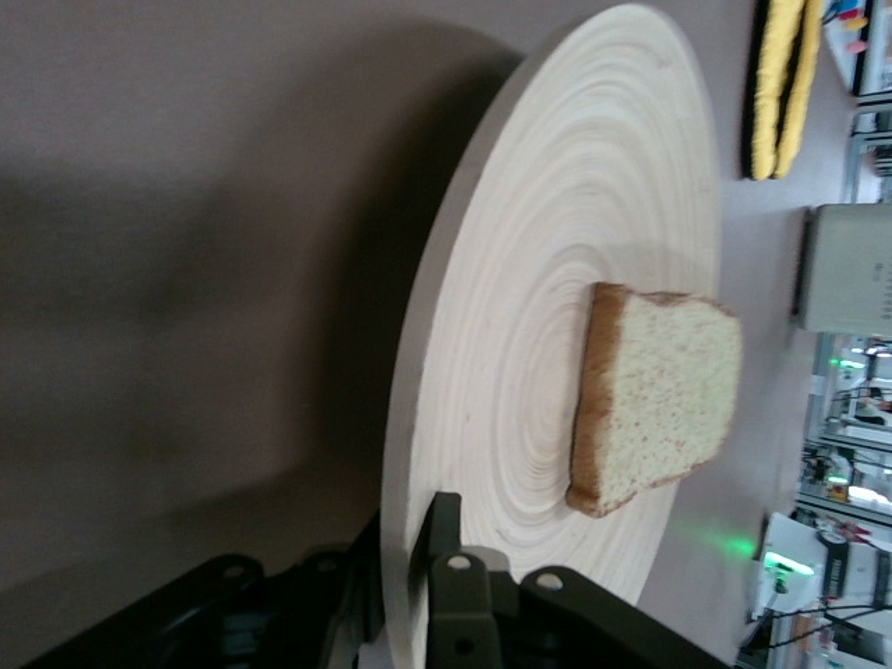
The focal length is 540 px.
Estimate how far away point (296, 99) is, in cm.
15.0
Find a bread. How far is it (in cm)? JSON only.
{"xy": [661, 370], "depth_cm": 27.5}
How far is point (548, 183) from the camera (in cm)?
20.0
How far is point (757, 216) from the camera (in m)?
0.667
